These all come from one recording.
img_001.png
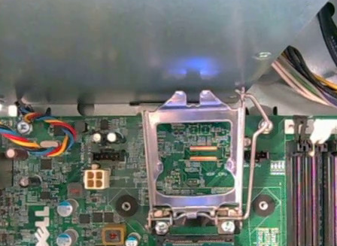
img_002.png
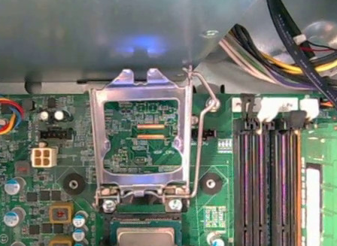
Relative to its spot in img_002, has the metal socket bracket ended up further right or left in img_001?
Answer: Right.
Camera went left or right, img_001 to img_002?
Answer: Right.
